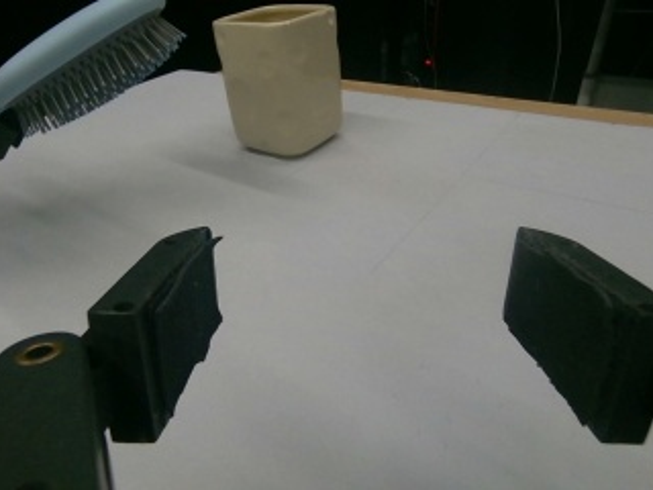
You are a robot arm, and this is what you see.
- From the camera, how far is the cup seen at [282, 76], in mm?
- ~334 mm.
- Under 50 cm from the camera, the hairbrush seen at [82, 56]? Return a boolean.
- True
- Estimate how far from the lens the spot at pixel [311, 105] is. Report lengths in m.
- ~0.358 m.
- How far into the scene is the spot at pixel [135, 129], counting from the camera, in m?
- ~0.473 m.
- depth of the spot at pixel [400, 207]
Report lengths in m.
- ~0.301 m.
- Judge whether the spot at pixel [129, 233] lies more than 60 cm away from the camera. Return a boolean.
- False
